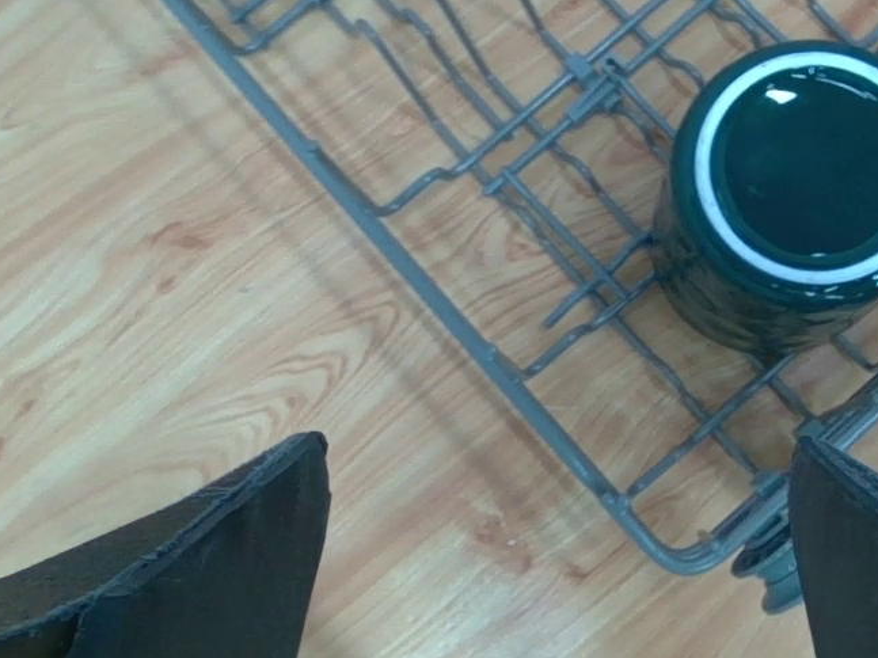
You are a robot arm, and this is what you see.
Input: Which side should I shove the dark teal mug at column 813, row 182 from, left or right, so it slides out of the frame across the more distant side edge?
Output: right
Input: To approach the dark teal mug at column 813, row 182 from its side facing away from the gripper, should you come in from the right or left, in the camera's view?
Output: right
